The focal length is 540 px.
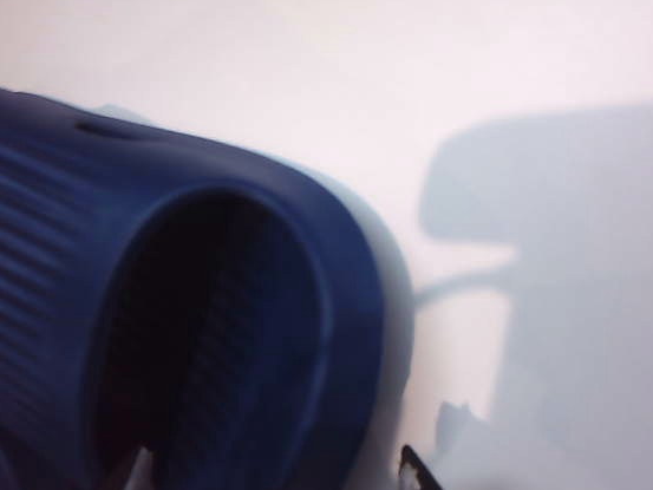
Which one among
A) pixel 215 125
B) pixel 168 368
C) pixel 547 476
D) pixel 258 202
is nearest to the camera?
pixel 547 476

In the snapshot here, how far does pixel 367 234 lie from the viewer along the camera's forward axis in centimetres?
13.7

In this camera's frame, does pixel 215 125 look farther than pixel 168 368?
Yes

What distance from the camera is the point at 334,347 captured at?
0.356 feet

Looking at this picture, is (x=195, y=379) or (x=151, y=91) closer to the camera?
(x=195, y=379)

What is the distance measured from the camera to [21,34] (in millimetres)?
298

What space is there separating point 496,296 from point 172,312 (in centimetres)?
8.3

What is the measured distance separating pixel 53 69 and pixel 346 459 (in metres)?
0.24

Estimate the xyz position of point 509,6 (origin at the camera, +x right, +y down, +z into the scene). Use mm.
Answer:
(39, -51, 115)

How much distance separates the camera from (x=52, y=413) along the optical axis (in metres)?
0.13

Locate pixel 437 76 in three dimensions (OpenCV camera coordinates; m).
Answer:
(0.026, -0.039, 0.126)

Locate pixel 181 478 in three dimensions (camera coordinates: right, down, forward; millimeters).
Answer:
(-39, 63, 145)

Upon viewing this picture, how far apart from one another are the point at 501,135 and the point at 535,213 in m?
0.02

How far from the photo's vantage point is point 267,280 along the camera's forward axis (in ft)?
0.42

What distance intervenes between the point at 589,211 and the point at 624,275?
0.044 feet

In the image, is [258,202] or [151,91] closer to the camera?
[258,202]

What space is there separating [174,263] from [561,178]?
3.65 inches

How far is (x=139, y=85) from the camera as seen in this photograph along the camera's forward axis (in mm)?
213

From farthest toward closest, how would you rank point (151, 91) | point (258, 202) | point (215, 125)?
1. point (151, 91)
2. point (215, 125)
3. point (258, 202)

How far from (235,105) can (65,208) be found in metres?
0.07

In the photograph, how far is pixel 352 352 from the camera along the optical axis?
11.1 cm

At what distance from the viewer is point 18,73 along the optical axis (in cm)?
29.8

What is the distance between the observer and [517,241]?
112 mm
